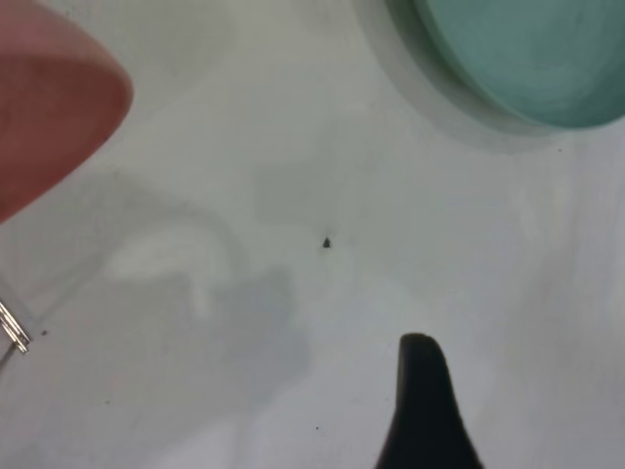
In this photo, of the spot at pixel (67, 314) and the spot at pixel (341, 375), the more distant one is the spot at pixel (341, 375).
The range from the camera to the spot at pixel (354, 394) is thirty centimetres.
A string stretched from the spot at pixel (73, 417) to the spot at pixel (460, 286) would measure twenty centimetres.
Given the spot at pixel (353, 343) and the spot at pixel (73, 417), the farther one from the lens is the spot at pixel (353, 343).
